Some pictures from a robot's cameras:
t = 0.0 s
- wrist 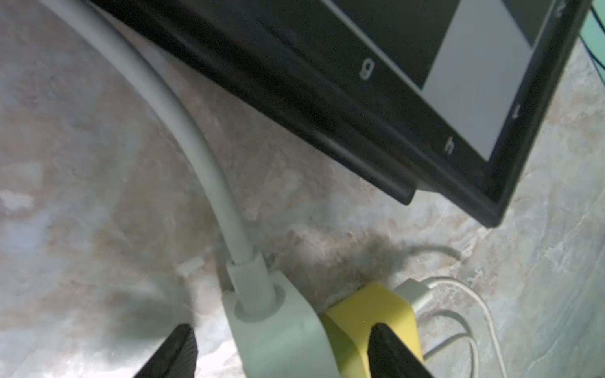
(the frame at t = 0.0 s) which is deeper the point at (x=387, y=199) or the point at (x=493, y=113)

The point at (x=387, y=199)

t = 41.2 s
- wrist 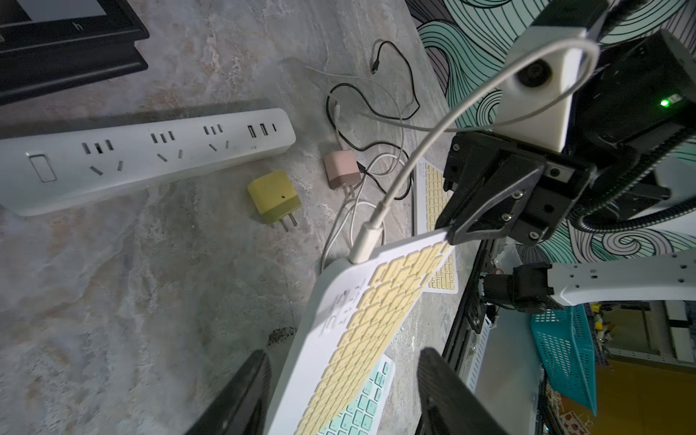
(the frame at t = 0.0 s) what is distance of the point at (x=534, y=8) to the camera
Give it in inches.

4.0 inches

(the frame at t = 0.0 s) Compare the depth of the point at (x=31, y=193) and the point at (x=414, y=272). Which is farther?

The point at (x=414, y=272)

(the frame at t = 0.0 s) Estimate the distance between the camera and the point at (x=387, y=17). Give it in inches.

3.0 inches

